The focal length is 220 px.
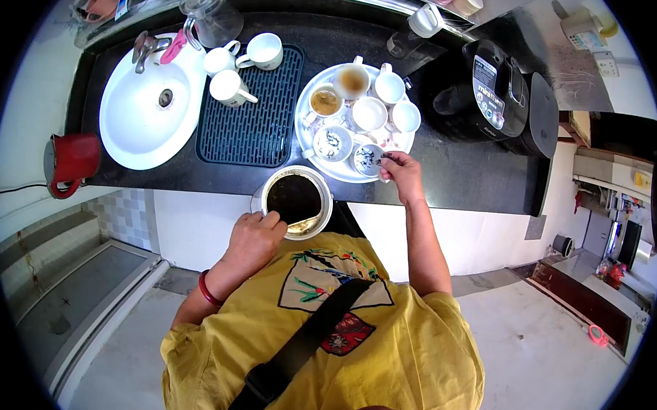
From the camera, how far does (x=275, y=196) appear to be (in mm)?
479

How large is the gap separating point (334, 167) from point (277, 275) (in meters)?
0.327

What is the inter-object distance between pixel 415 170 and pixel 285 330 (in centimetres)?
36.5

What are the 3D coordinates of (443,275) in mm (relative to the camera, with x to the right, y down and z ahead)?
(224, 139, 374)

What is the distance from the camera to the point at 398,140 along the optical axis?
533mm

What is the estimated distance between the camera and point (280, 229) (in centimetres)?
34.3

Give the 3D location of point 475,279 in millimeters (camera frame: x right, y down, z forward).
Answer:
(1154, 587, 1387)

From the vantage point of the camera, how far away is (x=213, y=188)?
1.725 feet

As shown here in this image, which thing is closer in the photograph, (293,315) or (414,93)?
(293,315)

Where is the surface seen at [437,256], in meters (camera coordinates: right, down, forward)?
(0.213, 0.101, 0.385)

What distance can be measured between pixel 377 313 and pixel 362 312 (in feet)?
0.055

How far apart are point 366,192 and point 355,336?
43.0cm

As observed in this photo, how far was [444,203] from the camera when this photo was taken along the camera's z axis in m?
0.624

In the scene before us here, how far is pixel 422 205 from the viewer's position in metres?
0.404

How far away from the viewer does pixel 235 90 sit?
390mm

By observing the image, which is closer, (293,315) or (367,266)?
(293,315)

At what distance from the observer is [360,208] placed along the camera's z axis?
1280 millimetres

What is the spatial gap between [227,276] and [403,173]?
370 millimetres

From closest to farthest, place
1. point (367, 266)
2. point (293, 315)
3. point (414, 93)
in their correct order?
point (293, 315) → point (367, 266) → point (414, 93)

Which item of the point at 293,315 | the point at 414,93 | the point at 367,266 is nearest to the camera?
the point at 293,315

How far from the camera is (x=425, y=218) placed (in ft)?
1.308

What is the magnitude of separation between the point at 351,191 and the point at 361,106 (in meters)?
0.224
